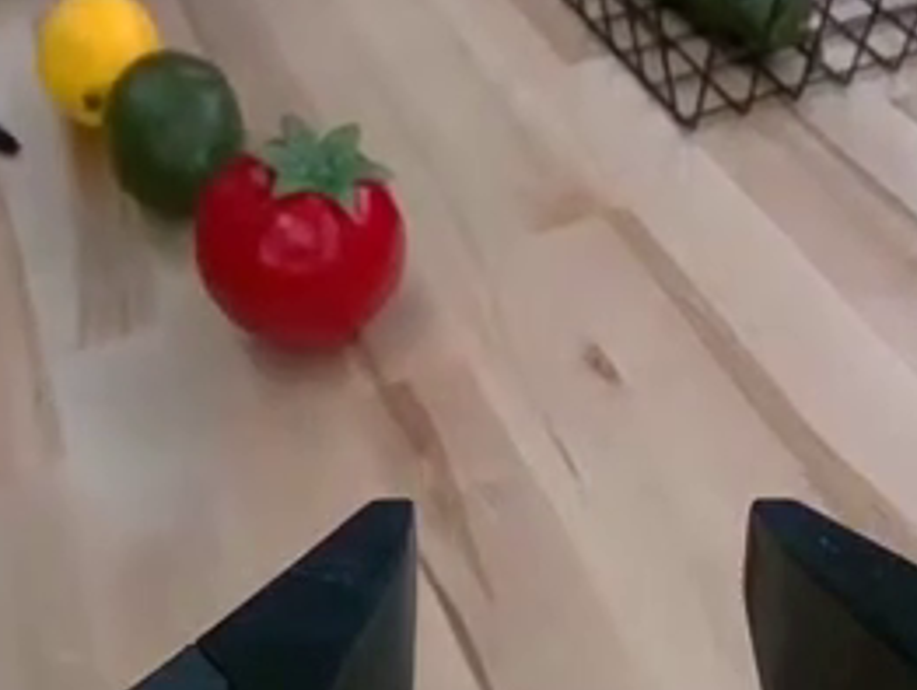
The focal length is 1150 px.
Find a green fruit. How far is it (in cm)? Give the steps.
Position in the image: (169, 110)
Edge pixels: (123, 186), (216, 67)
Size in the image = √((216 − 123)² + (186 − 67)²) = 151 px
True size ≈ 5.7 cm
Depth = focal length × true size / size in the image = 1150 × 5.7 / 151 = 43.4 cm
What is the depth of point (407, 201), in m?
0.445
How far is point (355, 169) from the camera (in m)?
0.360
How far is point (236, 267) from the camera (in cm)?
35.2
